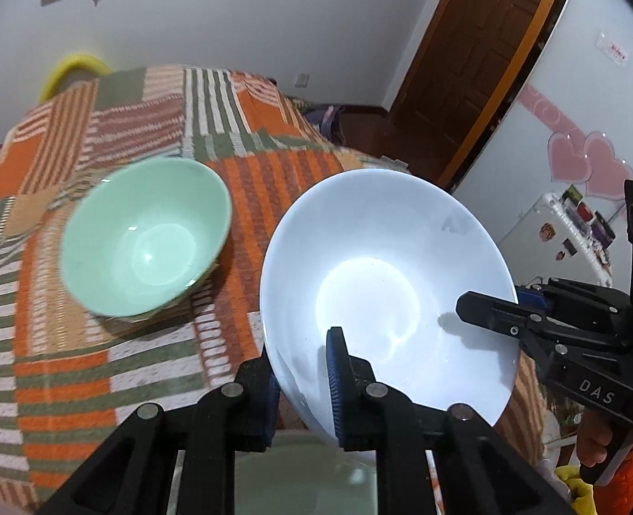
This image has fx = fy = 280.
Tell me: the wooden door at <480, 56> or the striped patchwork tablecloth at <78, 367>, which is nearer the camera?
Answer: The striped patchwork tablecloth
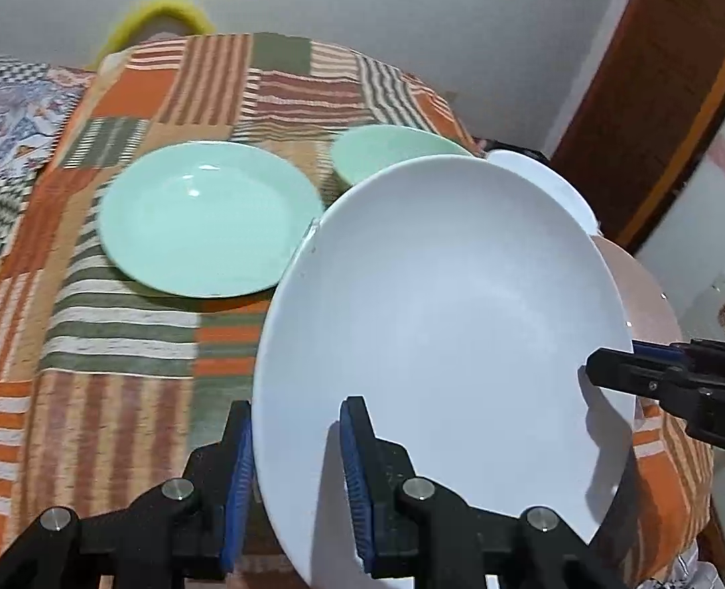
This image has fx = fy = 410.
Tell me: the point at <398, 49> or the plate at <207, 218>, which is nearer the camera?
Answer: The plate at <207, 218>
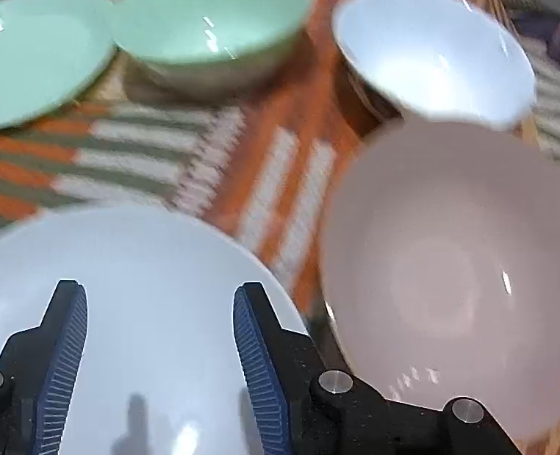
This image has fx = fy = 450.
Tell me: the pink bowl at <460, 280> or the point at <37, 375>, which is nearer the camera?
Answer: The point at <37, 375>
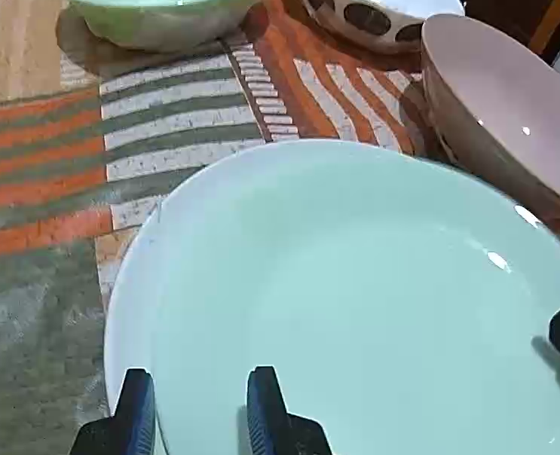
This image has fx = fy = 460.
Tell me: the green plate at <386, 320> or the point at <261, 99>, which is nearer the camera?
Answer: The green plate at <386, 320>
